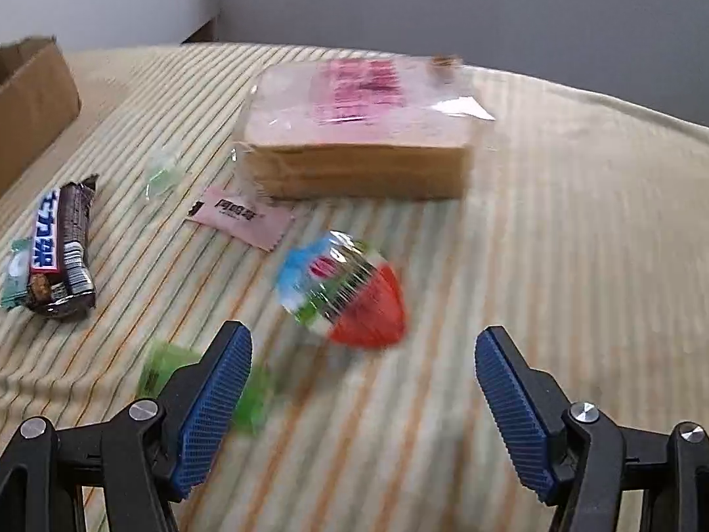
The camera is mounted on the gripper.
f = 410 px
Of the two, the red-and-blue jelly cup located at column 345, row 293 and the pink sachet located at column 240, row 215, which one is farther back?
the pink sachet
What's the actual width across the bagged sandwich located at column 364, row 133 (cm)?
10.7cm
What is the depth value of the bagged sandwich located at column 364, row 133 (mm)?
164mm
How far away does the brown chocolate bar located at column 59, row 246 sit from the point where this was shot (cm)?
14.7cm
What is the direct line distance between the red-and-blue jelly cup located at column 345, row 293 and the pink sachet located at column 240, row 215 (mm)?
70mm
